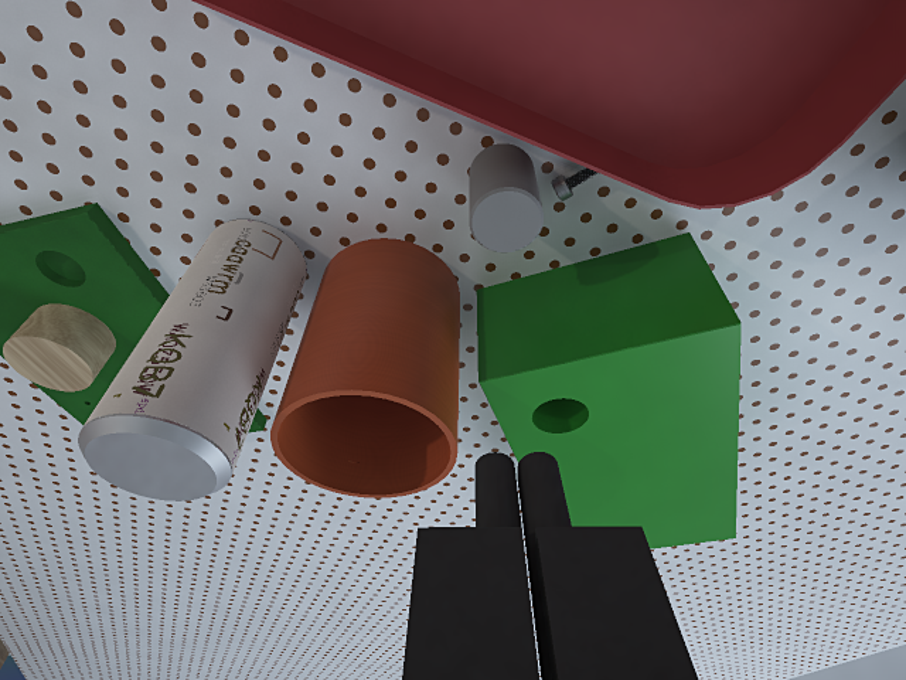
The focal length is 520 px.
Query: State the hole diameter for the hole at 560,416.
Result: approximately 1.1in
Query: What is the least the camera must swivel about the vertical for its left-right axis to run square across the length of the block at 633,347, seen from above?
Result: approximately 21°
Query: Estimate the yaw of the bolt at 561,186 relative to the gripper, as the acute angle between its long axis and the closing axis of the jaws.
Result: approximately 33°
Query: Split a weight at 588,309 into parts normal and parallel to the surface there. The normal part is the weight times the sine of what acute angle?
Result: approximately 0°
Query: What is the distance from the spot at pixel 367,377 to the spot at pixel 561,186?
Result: approximately 5.0in
